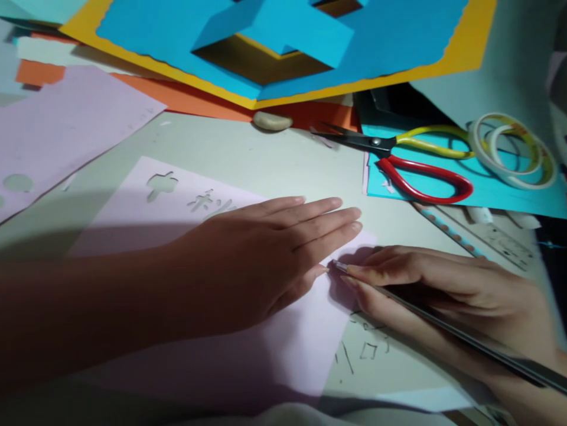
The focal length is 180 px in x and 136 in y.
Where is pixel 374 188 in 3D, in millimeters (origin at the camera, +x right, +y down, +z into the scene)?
(85, -30, 175)

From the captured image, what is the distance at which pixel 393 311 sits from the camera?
0.112 metres

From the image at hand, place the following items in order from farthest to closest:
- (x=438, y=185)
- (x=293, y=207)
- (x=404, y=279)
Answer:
(x=438, y=185), (x=293, y=207), (x=404, y=279)

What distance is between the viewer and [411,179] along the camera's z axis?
0.181 meters

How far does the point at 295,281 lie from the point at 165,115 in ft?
0.667

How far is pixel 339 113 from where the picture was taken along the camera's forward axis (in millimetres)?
195

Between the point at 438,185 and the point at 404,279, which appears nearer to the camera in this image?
the point at 404,279

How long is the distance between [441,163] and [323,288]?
0.640 feet

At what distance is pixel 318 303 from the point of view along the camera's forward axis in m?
0.144

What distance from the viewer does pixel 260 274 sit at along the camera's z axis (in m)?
0.104

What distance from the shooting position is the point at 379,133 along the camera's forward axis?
0.189m

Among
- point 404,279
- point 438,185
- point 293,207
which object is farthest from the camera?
point 438,185

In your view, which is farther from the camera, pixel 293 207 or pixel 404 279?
pixel 293 207

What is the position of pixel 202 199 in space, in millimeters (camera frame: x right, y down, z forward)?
(-64, -14, 143)

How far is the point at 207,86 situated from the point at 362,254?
0.770 ft

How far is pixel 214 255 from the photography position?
10.4 cm

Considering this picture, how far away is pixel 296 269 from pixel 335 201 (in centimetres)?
8.0

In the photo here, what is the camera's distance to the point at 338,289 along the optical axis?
15.0 cm

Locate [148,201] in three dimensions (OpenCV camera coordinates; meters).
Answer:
(-0.102, -0.011, 0.135)

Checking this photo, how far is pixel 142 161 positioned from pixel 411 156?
24.3 centimetres

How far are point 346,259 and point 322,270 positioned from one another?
0.030 m

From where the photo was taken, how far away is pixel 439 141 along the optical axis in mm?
191

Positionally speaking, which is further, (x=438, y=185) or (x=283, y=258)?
(x=438, y=185)
